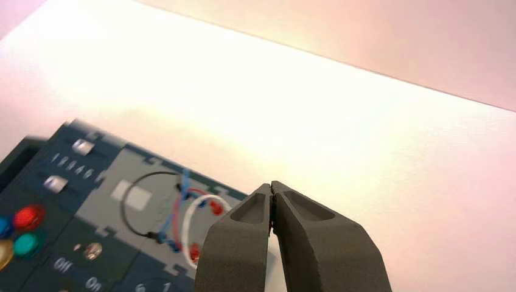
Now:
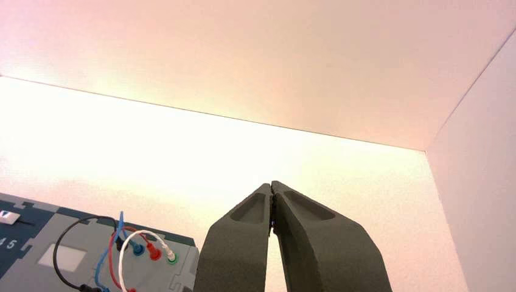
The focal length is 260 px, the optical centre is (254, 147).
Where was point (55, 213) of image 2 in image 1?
[123, 148]
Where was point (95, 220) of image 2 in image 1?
[160, 162]
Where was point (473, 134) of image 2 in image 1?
out of view
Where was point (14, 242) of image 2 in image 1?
[91, 171]
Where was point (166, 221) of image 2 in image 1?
[226, 166]
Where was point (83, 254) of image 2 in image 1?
[149, 195]
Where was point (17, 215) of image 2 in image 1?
[92, 145]
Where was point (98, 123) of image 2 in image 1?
[160, 49]
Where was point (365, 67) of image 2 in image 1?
out of view
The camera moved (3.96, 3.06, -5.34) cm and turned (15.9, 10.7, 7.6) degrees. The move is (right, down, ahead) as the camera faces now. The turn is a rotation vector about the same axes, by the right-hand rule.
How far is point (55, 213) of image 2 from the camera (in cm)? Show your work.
Same point in image 1: (123, 148)
Lens distortion: small
With the camera's turn undone = (123, 148) rotated by (-15.9, -10.7, -7.6) degrees = (52, 252)
Shift in y = 252 - 213 = 39 px
Pixels from centre = 252 - 147 = 105 px
Depth = (focal length * move down - pixels from centre * move ahead) / shift = (260 * 3.06 - 105 * (-5.34)) / 39 = (795.6 - (-560.7)) / 39 = 1356.3 / 39 = 34.8 cm
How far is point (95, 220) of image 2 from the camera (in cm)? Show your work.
Same point in image 1: (160, 162)
Lens distortion: small
With the camera's turn undone = (160, 162) rotated by (-15.9, -10.7, -7.6) degrees = (100, 261)
Shift in y = 261 - 220 = 41 px
Pixels from centre = 261 - 147 = 114 px
Depth = (focal length * move down - pixels from centre * move ahead) / shift = (260 * 3.06 - 114 * (-5.34)) / 41 = (795.6 - (-608.76)) / 41 = 1404.36 / 41 = 34.3 cm
